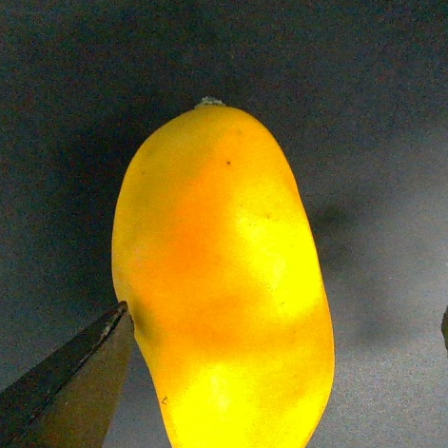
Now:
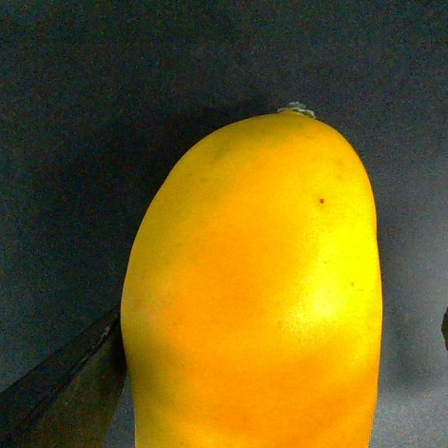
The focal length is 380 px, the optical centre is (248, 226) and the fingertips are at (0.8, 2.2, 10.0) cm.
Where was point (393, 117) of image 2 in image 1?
[352, 108]
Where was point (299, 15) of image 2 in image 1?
[270, 24]
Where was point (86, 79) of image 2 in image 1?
[97, 83]
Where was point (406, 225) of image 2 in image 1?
[368, 202]
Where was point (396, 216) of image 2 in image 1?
[358, 194]
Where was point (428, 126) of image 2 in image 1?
[383, 114]
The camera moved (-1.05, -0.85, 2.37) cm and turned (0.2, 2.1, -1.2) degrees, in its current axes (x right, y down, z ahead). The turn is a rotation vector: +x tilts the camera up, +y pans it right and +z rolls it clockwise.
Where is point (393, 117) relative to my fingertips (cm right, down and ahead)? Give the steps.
In image 1: (352, 108)
Lens distortion: small
Corrected for the turn = (352, 108) rotated by (-0.2, -2.1, 1.2) degrees = (339, 113)
Shift in x = 339 − 393 = -54 px
Pixels from centre = 339 − 248 = 91 px
Depth = (focal length × move right − pixels from centre × move ahead) / shift = (380 × (-1.05) − 91 × 2.37) / (-54) = (-399 − 215.67) / (-54) = -614.67 / (-54) = 11.4 cm
Right of the camera = (x − centre x) × depth / focal length = (393 − 248) × 11.4 / 380 = 4.3 cm
Down from the camera = (y − centre y) × depth / focal length = (117 − 226) × 11.4 / 380 = -3.3 cm
Offset = (right, down, depth) − fingertips = (4.3, -3.3, 11.4) − (0.8, 2.2, 10.0) = (3.5, -5.5, 1.4) cm
Between the fingers? no
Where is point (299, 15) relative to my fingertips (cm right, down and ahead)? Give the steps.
In image 1: (270, 24)
Lens distortion: small
Corrected for the turn = (270, 24) rotated by (-0.2, -2.1, 1.2) degrees = (260, 26)
Shift in x = 260 − 299 = -39 px
Pixels from centre = 260 − 248 = 12 px
Depth = (focal length × move right − pixels from centre × move ahead) / shift = (380 × (-1.05) − 12 × 2.37) / (-39) = (-399 − 28.44) / (-39) = -427.44 / (-39) = 11.0 cm
Right of the camera = (x − centre x) × depth / focal length = (299 − 248) × 11.0 / 380 = 1.5 cm
Down from the camera = (y − centre y) × depth / focal length = (15 − 226) × 11.0 / 380 = -6.1 cm
Offset = (right, down, depth) − fingertips = (1.5, -6.1, 11.0) − (0.8, 2.2, 10.0) = (0.7, -8.3, 1.0) cm
Between the fingers? no
